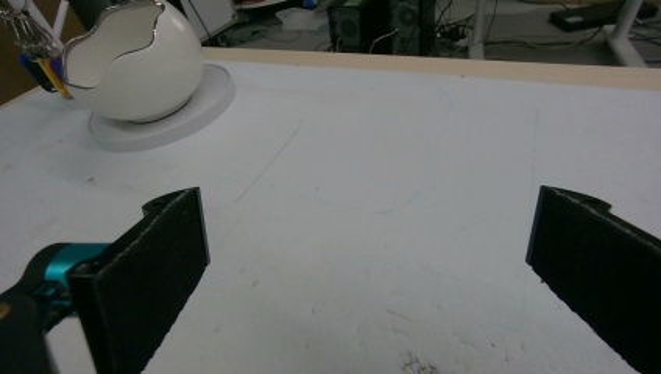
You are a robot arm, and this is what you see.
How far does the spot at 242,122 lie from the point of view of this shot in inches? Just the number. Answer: 13.8
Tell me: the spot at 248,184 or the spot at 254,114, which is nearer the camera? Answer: spot at 248,184
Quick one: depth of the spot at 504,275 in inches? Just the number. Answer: 7.5
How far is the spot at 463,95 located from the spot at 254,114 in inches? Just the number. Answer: 8.3
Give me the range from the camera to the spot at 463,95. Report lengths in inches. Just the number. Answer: 12.6
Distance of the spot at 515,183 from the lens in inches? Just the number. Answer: 9.3
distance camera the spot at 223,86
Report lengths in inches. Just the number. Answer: 15.3
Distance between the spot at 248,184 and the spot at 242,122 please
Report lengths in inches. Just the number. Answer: 3.9
